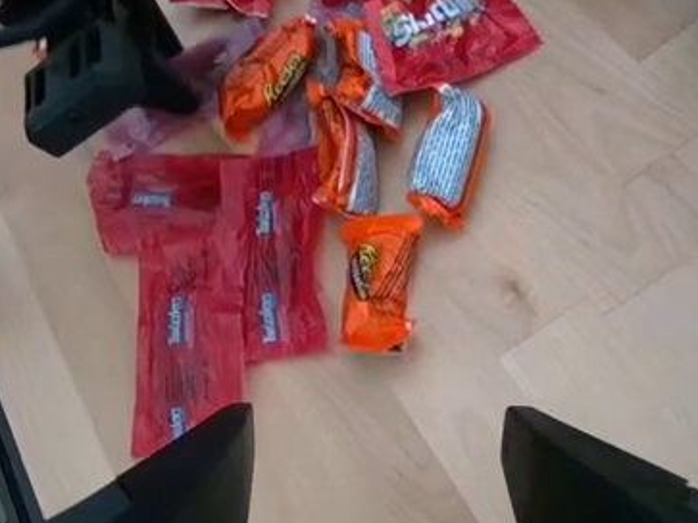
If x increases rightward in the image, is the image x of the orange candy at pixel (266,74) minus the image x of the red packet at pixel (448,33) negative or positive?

negative

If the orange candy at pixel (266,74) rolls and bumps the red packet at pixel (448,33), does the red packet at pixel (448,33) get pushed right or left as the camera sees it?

right

